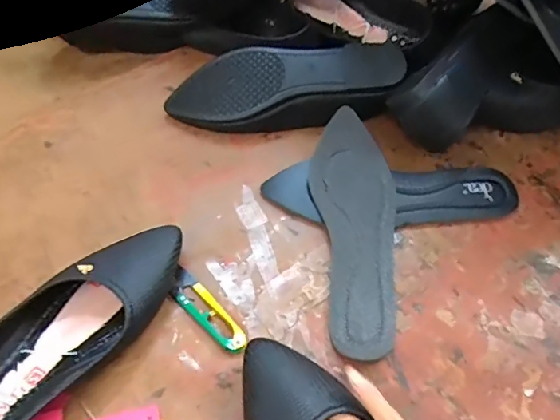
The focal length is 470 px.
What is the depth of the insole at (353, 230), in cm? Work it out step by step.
Edge pixels: (340, 107), (377, 359)
True span across the line of sight ≈ 22.7 cm
Span in pixels = √((377 - 340)² + (359 - 107)²) = 255 px
Distance from the camera = focal length · true span / span in pixels = 470 · 22.7 / 255 = 41.8 cm
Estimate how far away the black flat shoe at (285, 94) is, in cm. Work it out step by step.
Edge pixels: (173, 92), (397, 85)
True span across the line of sight ≈ 23.8 cm
Span in pixels = √((397 - 173)² + (92 - 85)²) = 224 px
Distance from the camera = focal length · true span / span in pixels = 470 · 23.8 / 224 = 49.9 cm
